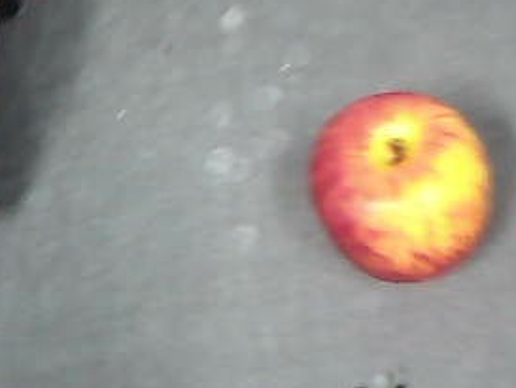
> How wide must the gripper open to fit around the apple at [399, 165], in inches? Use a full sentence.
From the image, the width of the apple at [399, 165] is estimated at 2.9 inches.
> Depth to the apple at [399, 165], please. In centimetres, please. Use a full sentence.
In this image, the depth of the apple at [399, 165] is roughly 33.7 centimetres.
